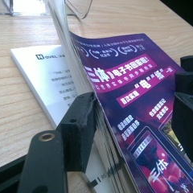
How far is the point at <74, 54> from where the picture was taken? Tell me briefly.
About 13.1 centimetres from the camera.
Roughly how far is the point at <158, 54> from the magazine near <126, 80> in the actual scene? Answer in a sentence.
The distance is about 8.9 centimetres.
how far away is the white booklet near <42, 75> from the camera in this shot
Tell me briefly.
Close to 15.4 centimetres.
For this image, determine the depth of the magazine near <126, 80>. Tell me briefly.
Roughly 17.1 centimetres.
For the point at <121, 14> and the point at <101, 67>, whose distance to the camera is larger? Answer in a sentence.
The point at <121, 14> is the more distant one.
